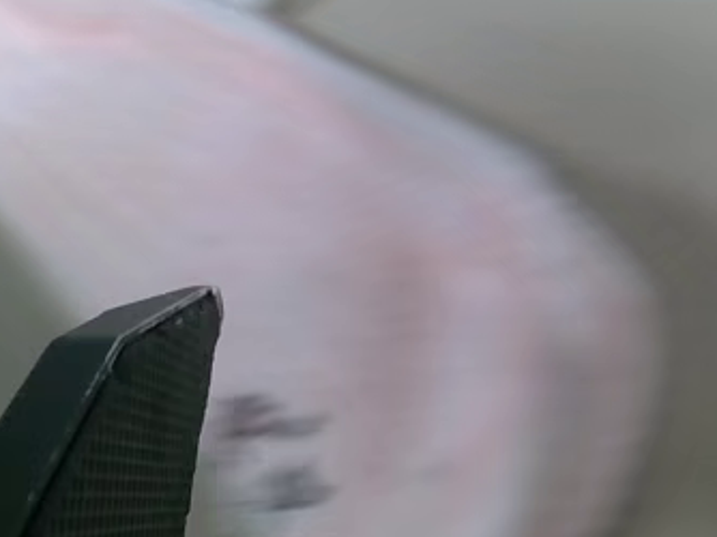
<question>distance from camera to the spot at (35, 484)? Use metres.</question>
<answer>0.063 metres.</answer>
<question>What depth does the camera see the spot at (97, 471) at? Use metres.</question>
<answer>0.069 metres.</answer>
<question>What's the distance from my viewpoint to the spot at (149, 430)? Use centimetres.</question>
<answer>8.1 centimetres.</answer>
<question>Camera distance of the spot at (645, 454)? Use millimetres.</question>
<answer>153 millimetres.</answer>
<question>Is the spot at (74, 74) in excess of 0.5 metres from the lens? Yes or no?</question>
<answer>No.</answer>
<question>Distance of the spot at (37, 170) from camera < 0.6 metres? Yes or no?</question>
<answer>Yes.</answer>
